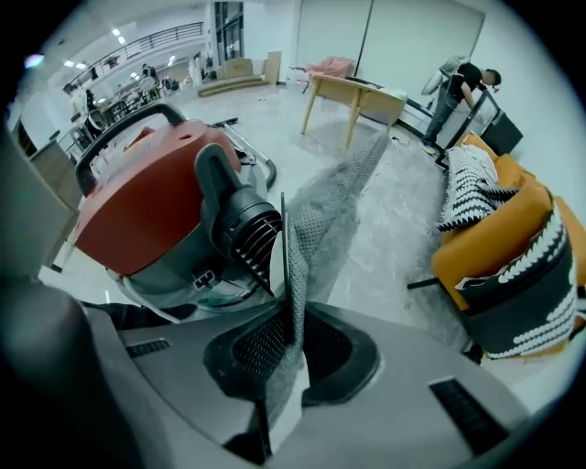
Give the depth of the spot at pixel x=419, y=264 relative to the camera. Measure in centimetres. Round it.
~51 cm

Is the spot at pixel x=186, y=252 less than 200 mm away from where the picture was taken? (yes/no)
yes

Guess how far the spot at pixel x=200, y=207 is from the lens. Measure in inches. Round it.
~4 in

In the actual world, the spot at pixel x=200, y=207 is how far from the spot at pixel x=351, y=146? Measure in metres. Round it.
~1.21 m

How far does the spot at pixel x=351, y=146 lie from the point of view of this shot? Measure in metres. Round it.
~0.94 m

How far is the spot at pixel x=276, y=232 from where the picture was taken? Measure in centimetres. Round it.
~10 cm

